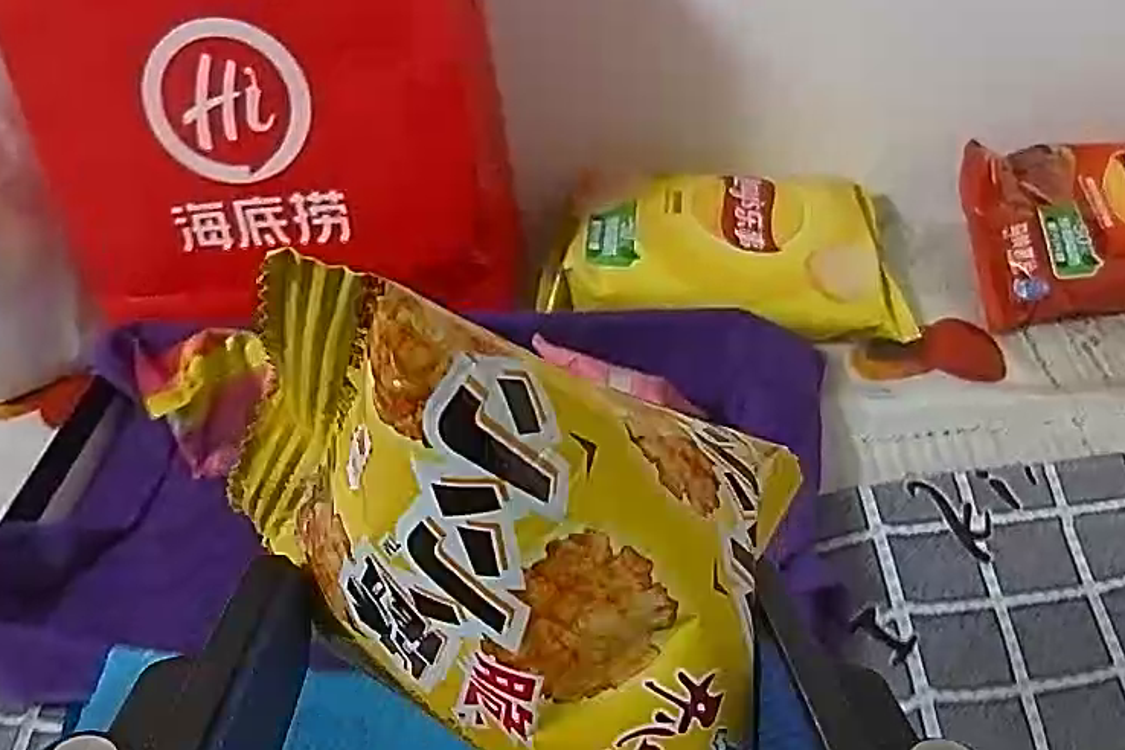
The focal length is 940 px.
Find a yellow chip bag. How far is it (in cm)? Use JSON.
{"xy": [726, 249], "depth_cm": 46.1}
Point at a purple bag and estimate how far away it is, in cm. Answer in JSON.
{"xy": [131, 567], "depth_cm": 38.2}
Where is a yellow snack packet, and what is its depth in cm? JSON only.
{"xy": [540, 567], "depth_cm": 10.0}
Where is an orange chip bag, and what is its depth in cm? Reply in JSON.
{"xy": [1105, 232], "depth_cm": 43.8}
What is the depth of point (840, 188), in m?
0.494
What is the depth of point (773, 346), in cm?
41.2
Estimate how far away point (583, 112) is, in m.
0.515
